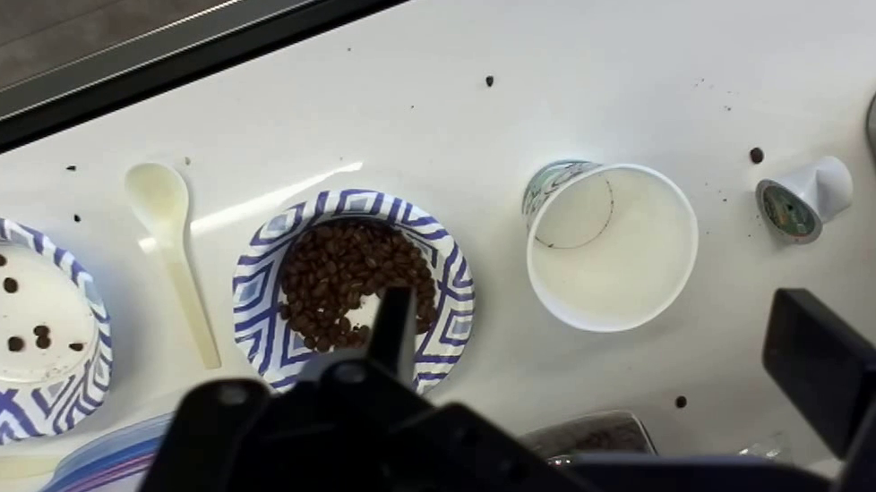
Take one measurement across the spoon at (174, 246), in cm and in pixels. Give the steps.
Actual span: about 14.2 cm
Endpoints: (147, 163), (214, 369)
Span in the image = sqrt((214 - 147)^2 + (369 - 163)^2) = 217 px
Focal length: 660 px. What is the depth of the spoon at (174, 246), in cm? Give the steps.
Depth = focal length * actual span / span in the image = 660 * 14.2 / 217 = 43.2 cm
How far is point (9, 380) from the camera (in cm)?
42.6
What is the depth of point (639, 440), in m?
0.411
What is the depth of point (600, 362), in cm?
47.1
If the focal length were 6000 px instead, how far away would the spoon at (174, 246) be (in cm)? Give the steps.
Depth = focal length * actual span / span in the image = 6000 * 14.2 / 217 = 392.6 cm
